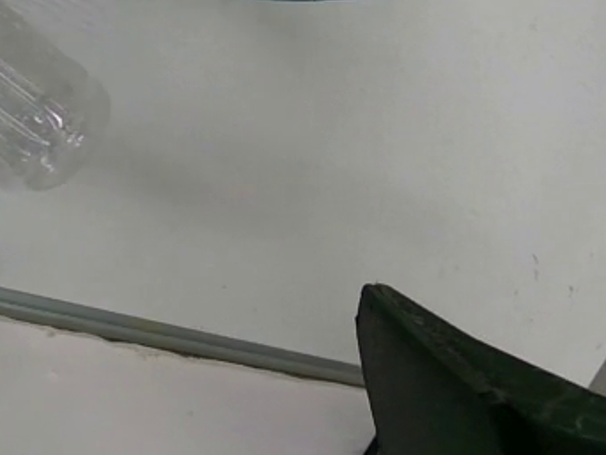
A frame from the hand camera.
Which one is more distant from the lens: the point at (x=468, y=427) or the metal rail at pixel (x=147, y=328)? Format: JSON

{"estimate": "metal rail at pixel (x=147, y=328)"}

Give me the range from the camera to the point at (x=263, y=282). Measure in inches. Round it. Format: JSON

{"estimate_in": 20}

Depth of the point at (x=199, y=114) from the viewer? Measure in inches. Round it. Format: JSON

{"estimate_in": 16}

